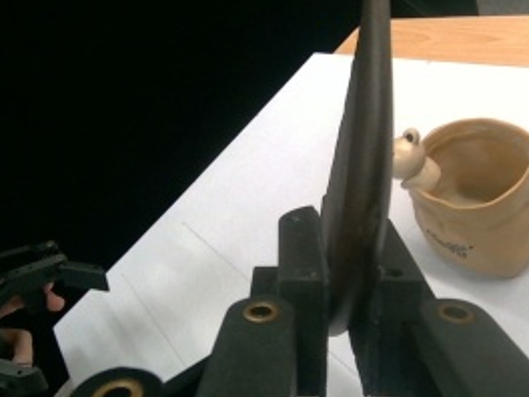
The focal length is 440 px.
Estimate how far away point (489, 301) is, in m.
0.276
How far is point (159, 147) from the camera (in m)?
0.992
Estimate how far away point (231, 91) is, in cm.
106.2
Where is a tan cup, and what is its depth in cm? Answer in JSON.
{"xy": [485, 213], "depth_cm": 23.2}
